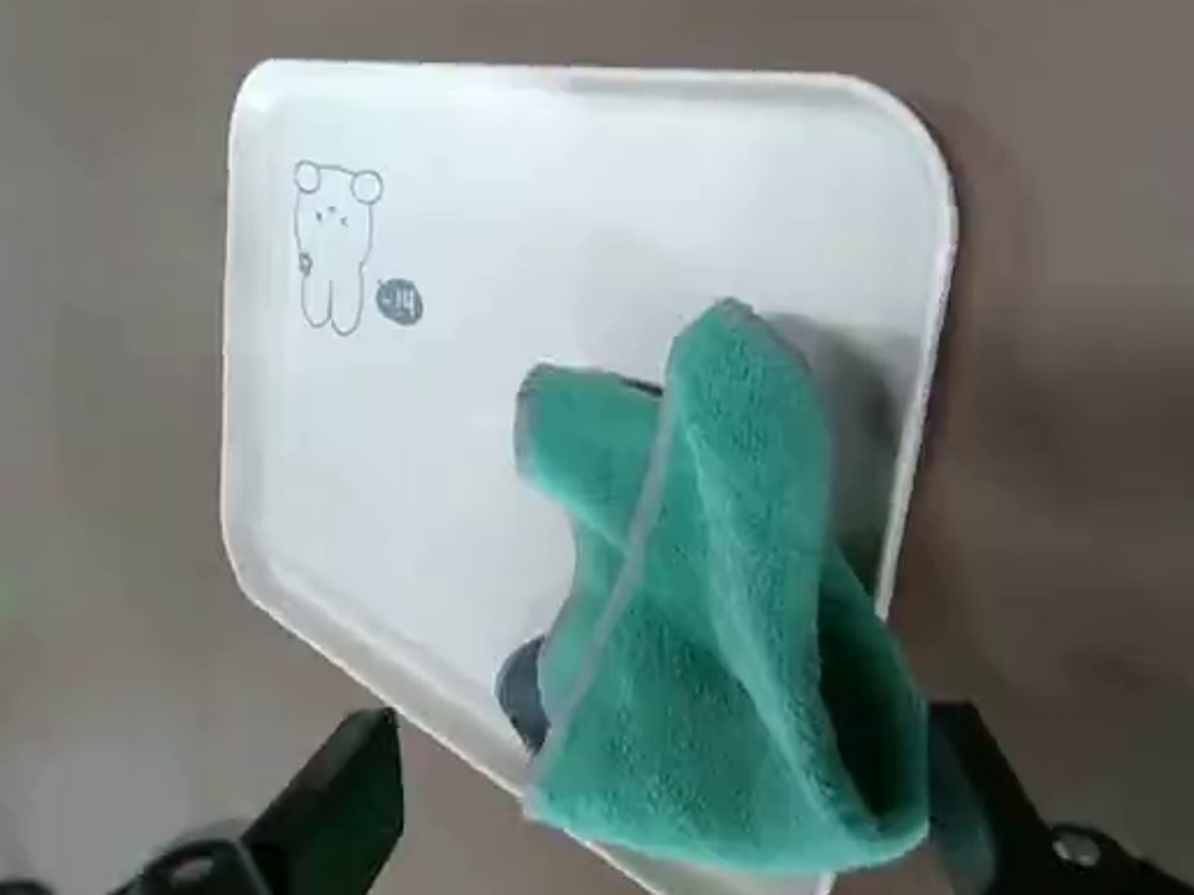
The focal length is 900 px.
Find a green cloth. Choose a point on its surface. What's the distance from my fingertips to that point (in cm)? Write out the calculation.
Where the fingertips would meet: at (672, 710), depth ≈ 15.6 cm
Green cloth: at (736, 710), depth ≈ 18.6 cm
Forward = object depth - fingertip depth = 18.6 - 15.6 = 3.0 cm
Right of the fingertips ≈ 1.1 cm
Down from the fingertips ≈ 1.1 cm
Straight-line distance = √(forward² + right² + down²) = √(3.0² + 1.1² + 1.1²) = 3.4 cm
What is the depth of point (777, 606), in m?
0.163
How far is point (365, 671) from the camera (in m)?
0.333
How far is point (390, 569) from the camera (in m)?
0.334
